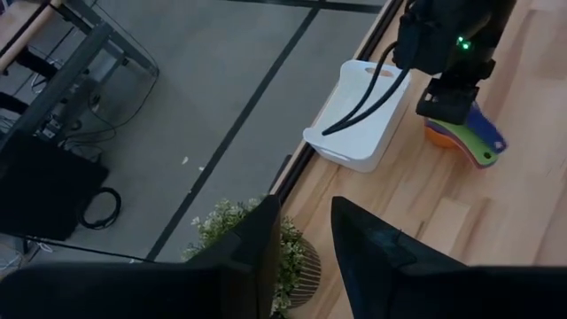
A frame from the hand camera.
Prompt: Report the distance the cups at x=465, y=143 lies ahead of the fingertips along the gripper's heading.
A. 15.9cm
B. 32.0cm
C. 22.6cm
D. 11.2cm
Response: B.

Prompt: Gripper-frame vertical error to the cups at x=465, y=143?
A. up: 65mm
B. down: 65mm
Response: B.

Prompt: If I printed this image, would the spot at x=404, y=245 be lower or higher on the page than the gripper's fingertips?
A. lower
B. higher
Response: A.

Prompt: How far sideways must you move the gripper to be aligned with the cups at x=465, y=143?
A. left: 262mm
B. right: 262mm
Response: B.

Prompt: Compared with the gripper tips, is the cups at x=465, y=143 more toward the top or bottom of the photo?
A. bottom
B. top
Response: B.

